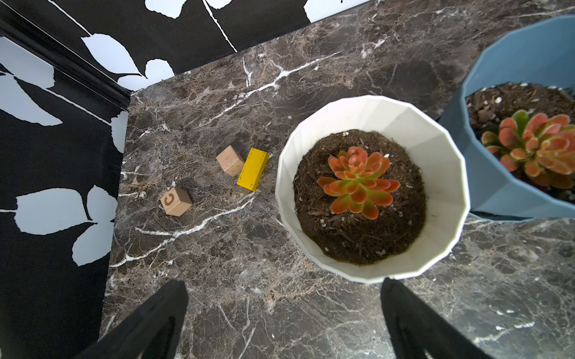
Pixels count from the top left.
The blue pot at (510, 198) has a depth from the camera of 0.147 m.
The side offset from the fingertips to the orange succulent at (360, 190) works out to 0.066 m to the right.
To grasp the wooden block at (176, 202), the jaws have to slide left.
The gripper's vertical error to the blue pot, expressed in its own frame, is 0.006 m up.
